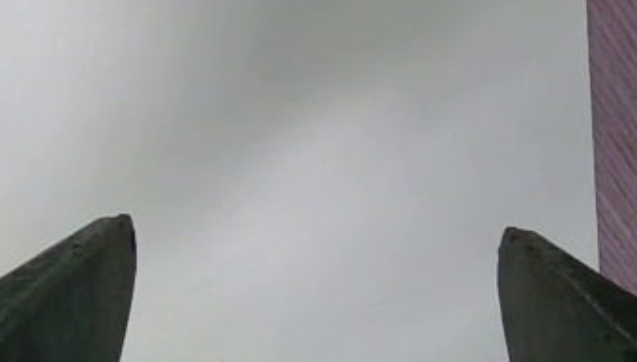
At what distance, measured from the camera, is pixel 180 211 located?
232mm

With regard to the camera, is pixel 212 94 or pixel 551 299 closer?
pixel 551 299

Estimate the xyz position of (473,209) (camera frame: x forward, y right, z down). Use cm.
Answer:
(23.4, 4.5, 0.8)

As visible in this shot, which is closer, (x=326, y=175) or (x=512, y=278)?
(x=512, y=278)

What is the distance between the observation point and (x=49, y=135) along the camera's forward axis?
220 millimetres

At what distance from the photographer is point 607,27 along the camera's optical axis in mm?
212

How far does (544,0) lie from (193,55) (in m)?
0.092

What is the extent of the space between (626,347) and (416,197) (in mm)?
145

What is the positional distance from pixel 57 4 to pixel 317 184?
0.084m

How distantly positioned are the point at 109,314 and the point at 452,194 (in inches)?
4.77

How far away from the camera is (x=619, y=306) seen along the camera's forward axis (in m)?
0.104

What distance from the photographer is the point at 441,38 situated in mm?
211

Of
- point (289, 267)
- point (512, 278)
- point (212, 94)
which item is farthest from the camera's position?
point (289, 267)

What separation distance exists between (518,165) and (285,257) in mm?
72

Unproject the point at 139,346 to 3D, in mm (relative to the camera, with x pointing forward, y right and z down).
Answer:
(253, -55, 51)

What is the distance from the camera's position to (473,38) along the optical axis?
211 millimetres

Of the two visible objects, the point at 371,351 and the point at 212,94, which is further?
the point at 371,351

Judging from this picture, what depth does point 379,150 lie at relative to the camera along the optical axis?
0.225m

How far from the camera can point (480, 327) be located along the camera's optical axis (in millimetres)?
254

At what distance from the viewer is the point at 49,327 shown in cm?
10.8

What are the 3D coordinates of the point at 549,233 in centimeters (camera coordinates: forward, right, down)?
(24.0, 6.8, 1.5)

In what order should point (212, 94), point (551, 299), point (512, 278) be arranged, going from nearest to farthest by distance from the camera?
point (551, 299) → point (512, 278) → point (212, 94)
